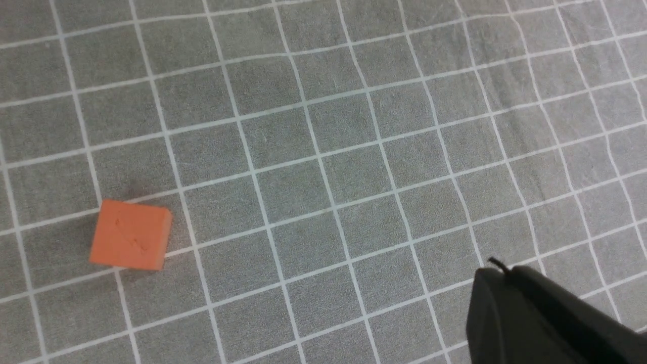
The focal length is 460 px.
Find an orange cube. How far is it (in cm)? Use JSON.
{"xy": [131, 234], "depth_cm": 26.1}
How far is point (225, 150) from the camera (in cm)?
31.4
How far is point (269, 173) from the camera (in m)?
0.32
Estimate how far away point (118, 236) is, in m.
0.26
